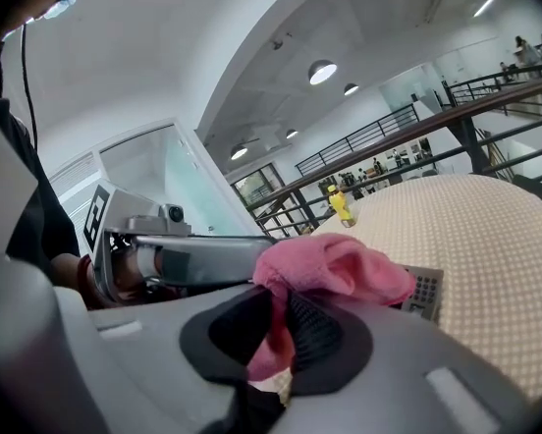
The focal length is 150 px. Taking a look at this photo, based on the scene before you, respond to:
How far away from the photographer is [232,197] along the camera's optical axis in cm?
188.9

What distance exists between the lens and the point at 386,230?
1.641 ft

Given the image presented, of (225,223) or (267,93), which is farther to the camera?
(267,93)

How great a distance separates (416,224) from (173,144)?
8.044 ft

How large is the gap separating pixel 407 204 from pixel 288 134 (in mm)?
6595

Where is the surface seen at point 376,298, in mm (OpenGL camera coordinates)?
(78, -63, -89)

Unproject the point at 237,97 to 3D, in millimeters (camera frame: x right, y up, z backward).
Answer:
(-1004, 3330, -3406)

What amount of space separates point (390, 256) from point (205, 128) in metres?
2.380

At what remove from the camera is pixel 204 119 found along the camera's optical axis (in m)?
1.600

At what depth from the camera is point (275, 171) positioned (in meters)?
7.552

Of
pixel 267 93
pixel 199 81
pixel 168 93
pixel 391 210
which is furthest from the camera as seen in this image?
pixel 267 93

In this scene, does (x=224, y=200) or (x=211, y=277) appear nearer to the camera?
(x=211, y=277)

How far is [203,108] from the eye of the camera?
143.5 cm

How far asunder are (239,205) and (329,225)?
1.357 meters

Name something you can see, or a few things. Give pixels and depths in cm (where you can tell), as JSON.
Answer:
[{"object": "cloth", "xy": [334, 265], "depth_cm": 9.2}, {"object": "grey keypad", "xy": [419, 292]}]

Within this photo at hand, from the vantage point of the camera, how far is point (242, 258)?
10.0 centimetres

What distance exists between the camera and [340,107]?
517.2 centimetres

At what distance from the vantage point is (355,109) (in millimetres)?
4904
